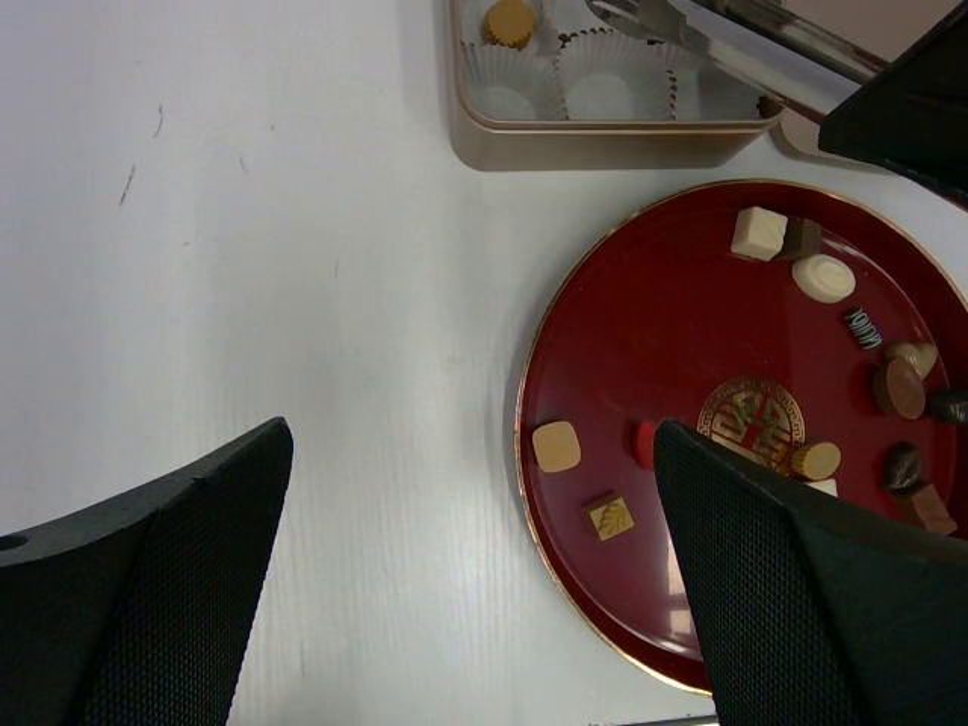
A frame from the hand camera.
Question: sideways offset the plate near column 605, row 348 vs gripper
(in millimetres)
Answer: 76 millimetres right, approximately.

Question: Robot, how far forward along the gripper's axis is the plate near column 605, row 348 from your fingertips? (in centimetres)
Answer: Approximately 15.2 centimetres.

